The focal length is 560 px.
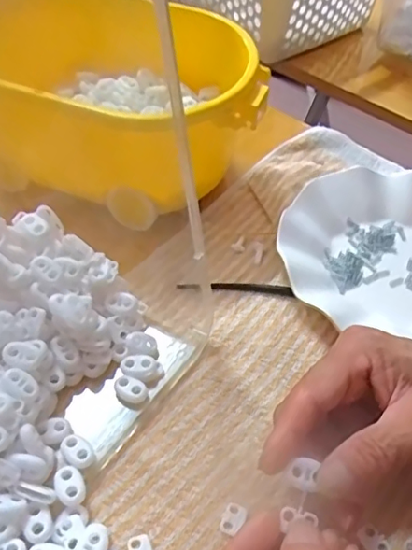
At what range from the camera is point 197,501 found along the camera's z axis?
303mm

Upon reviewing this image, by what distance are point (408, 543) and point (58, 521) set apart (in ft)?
0.617

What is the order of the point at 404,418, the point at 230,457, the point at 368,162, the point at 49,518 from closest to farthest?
the point at 404,418, the point at 49,518, the point at 230,457, the point at 368,162

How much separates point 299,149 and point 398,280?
170mm

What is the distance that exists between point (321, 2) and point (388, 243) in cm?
30.4

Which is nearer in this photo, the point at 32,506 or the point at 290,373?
the point at 32,506

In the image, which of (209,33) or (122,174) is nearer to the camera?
(122,174)

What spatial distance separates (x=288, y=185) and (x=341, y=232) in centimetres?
6.3

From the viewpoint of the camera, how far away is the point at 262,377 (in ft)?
1.173

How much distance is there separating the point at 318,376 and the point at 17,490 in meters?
0.166

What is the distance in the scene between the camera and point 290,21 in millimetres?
599

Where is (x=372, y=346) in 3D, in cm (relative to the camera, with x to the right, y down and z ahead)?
(8.3, 3.6, 27.3)

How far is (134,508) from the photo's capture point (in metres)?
0.299

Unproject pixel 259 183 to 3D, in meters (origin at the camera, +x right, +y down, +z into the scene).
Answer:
(0.046, -0.078, 0.484)

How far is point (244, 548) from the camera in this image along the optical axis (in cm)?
24.1

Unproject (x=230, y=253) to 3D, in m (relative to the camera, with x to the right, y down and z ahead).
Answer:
(0.019, -0.016, 0.426)

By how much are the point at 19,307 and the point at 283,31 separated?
0.429m

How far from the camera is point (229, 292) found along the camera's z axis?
0.403 meters

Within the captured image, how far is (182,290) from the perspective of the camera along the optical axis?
39.8cm

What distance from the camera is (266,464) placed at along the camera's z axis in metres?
0.260

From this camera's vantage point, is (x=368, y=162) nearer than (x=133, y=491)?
No

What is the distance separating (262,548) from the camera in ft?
0.797

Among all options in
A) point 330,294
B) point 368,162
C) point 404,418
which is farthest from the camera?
point 368,162
